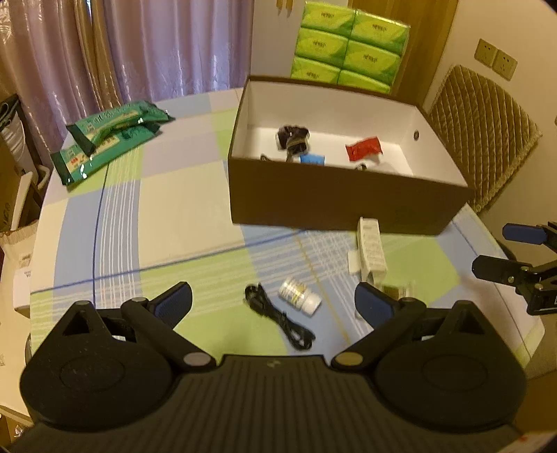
What distance is the spot at pixel (353, 28) from the camera at (cm)? Number only. 46.1
Of the spot at pixel (274, 95) and the spot at pixel (255, 25), which sits deeper in the scene? spot at pixel (255, 25)
Tell me how far into the scene the spot at pixel (247, 181) sits, measured from the camera. In cm, please. Number only. 28.4
What's the spatial distance between the spot at pixel (255, 25) and the spot at pixel (247, 181) (cm)? Number only. 120.3
